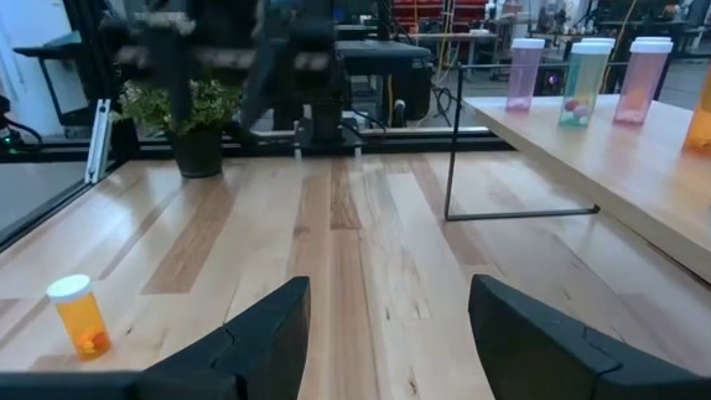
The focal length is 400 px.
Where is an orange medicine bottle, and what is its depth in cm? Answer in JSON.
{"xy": [69, 292], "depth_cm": 27.4}
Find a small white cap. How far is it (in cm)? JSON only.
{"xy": [529, 43], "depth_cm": 35.7}
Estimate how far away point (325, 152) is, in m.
0.73
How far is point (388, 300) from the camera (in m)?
0.36
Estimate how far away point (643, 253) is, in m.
0.43
